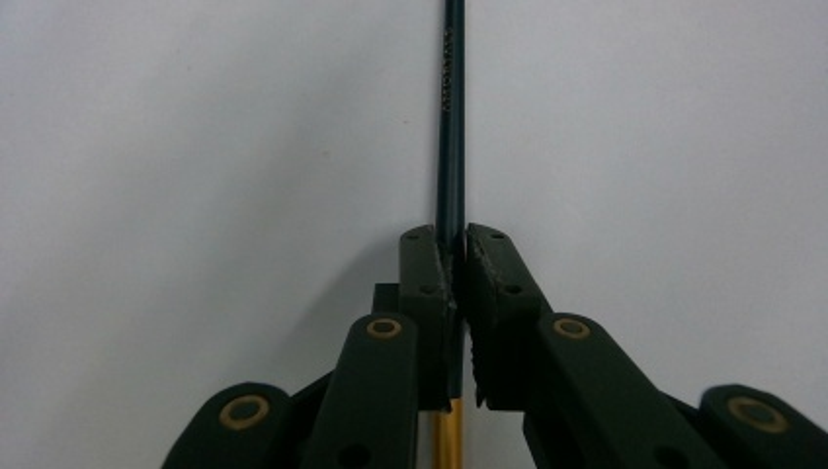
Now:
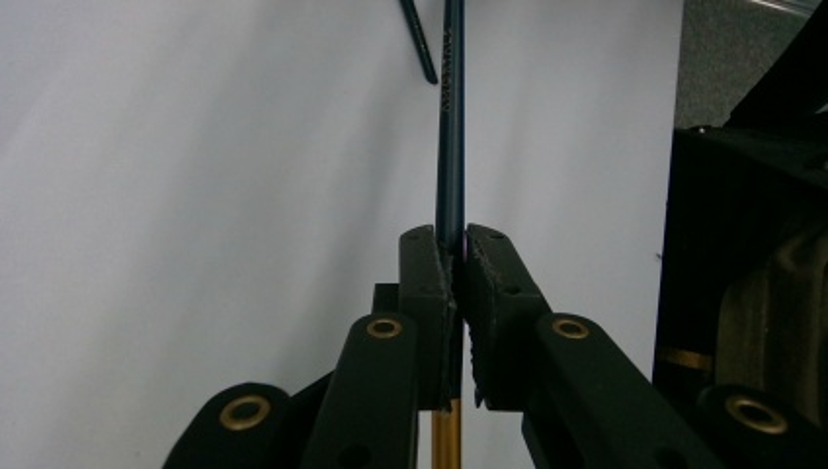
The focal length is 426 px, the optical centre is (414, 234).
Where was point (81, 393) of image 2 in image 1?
[260, 54]
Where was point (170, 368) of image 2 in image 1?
[375, 60]
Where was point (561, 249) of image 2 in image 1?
out of view
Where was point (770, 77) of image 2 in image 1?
out of view
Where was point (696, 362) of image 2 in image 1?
out of view
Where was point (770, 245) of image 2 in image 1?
out of view
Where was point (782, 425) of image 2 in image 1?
on the gripper
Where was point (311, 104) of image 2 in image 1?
out of view
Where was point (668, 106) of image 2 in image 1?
out of view
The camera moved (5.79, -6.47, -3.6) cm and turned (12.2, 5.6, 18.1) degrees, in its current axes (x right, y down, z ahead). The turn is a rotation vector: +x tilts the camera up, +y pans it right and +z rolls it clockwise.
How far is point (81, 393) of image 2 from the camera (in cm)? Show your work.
In image 1: (260, 54)
Lens distortion: small
Corrected for the turn = (260, 54) rotated by (-12.2, -5.6, -18.1) degrees = (186, 208)
Disparity in y = 208 − 393 = -185 px
Pixels from centre = 208 − 234 = -26 px
Depth = (focal length × move down − pixels from centre × move ahead) ÷ disparity = (426 × (-6.47) − (-26) × (-3.6)) ÷ (-185) = (-2756.22 − 93.6) ÷ (-185) = -2849.82 ÷ (-185) = 15.4 cm
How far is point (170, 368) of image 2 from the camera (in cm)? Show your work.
In image 1: (375, 60)
Lens distortion: small
Corrected for the turn = (375, 60) rotated by (-12.2, -5.6, -18.1) degrees = (300, 181)
Disparity in y = 181 − 368 = -187 px
Pixels from centre = 181 − 234 = -53 px
Depth = (focal length × move down − pixels from centre × move ahead) ÷ disparity = (426 × (-6.47) − (-53) × (-3.6)) ÷ (-187) = (-2756.22 − 190.8) ÷ (-187) = -2947.02 ÷ (-187) = 15.8 cm
